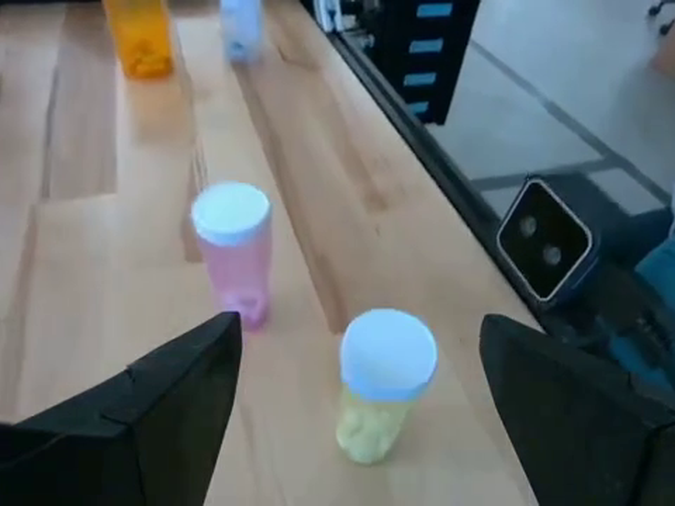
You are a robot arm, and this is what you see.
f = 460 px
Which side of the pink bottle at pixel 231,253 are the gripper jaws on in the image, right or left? Right
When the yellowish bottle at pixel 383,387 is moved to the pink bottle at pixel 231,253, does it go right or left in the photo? Left
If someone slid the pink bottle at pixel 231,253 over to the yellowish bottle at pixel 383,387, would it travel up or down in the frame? Down
